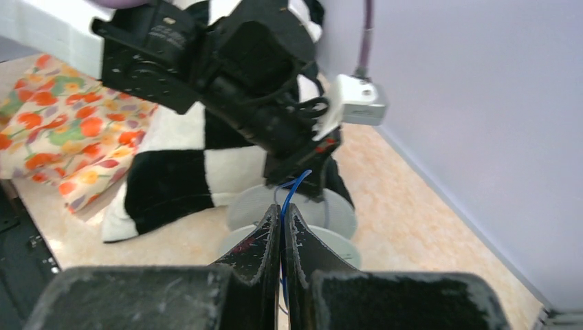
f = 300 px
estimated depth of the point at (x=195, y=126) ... 459 millimetres.
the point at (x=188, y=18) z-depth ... 253 millimetres.
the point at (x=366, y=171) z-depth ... 709 millimetres.
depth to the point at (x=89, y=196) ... 491 millimetres.
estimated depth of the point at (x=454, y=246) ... 676 millimetres.
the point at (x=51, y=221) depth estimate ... 488 millimetres.
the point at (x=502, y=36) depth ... 519 millimetres.
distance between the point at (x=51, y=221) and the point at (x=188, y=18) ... 447 millimetres.
